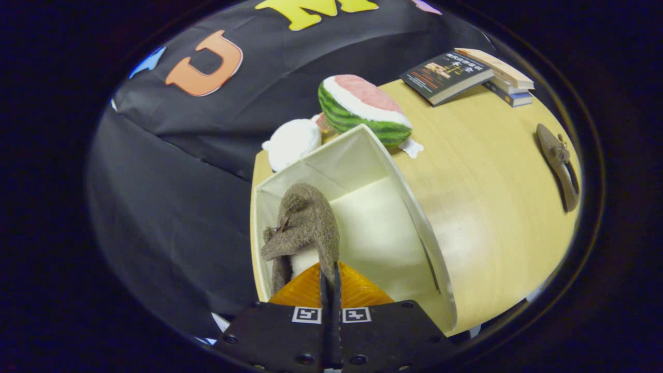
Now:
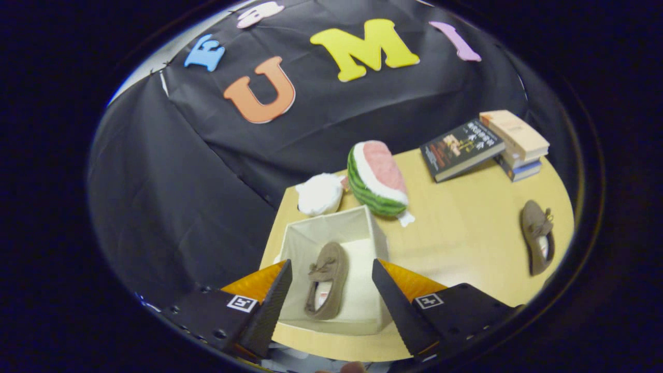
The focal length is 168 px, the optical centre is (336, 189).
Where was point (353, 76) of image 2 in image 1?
[306, 25]
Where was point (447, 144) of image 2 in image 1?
[431, 70]
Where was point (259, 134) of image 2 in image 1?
[211, 106]
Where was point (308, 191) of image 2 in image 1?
[278, 143]
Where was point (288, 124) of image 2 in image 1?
[240, 84]
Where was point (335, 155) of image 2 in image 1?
[302, 102]
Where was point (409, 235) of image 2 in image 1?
[423, 165]
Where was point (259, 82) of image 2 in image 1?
[201, 57]
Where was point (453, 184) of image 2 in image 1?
[453, 107]
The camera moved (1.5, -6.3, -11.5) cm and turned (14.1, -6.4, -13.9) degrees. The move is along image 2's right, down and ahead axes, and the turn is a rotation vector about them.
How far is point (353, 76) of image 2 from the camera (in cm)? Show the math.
In image 1: (306, 25)
Lens distortion: too large to triangulate
Depth ≈ 49.7 cm
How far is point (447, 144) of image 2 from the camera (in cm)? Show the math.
In image 1: (431, 70)
Lens distortion: too large to triangulate
Depth ≈ 44.0 cm
